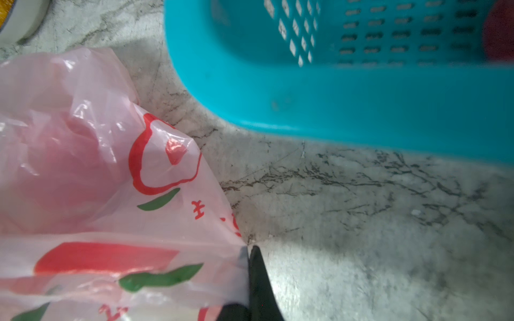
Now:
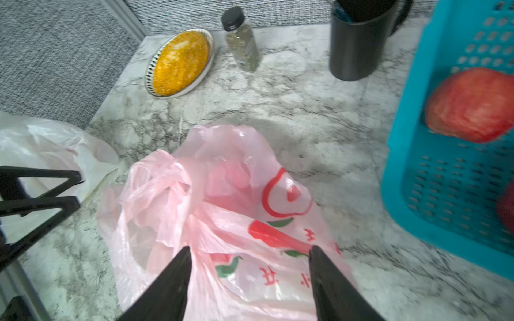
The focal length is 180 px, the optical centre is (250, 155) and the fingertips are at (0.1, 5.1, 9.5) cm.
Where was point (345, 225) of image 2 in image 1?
[253, 147]
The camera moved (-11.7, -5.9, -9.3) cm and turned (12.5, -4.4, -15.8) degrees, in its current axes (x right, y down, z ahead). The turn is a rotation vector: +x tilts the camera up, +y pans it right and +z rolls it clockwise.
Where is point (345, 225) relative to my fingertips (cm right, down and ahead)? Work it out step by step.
In image 1: (253, 147)
Lens distortion: small
Corrected for the turn = (253, 147) rotated by (-12.5, 4.4, 15.8) degrees = (264, 189)
Shift in x = 264 - 345 = -81 px
Pixels from centre = 264 - 250 = 14 px
Depth = (focal length * move right - pixels from centre * move ahead) / shift = (180 * (-11.7) - 14 * (-9.3)) / (-81) = (-2106 - (-130.2)) / (-81) = -1975.8 / (-81) = 24.4 cm
Right of the camera ≈ 13.0 cm
Down from the camera ≈ 8.9 cm
From the fingertips = (right, down, depth) - fingertips = (13.0, 8.9, 24.4) - (0.1, 5.1, 9.5) = (12.9, 3.8, 14.9) cm
Is that point where the fingertips would close? no
